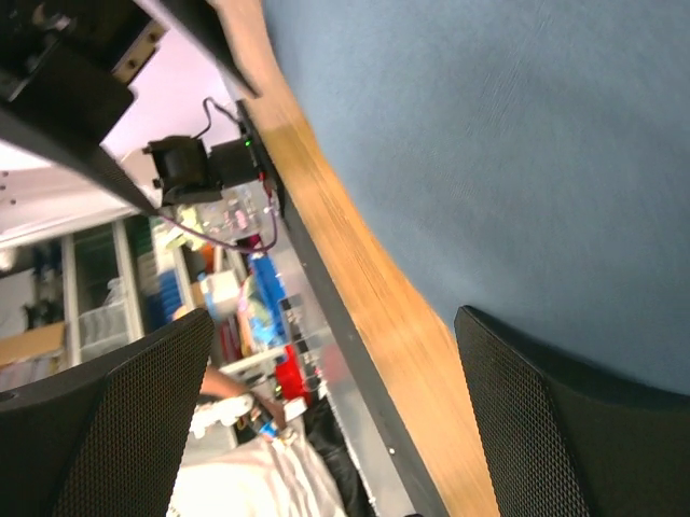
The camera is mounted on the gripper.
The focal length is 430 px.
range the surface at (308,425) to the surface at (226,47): 107.6 cm.
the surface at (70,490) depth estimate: 7.6 cm.
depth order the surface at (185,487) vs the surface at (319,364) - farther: The surface at (185,487).
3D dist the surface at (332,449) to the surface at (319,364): 38.8 cm.
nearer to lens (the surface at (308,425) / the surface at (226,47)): The surface at (226,47).
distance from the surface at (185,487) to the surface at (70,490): 111.1 cm.
